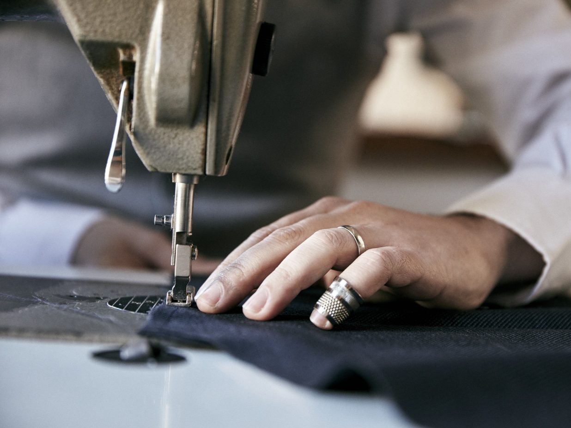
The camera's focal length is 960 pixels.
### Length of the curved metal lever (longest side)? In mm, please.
Roughly 60 mm.

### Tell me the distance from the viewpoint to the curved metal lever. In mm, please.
Roughly 504 mm.

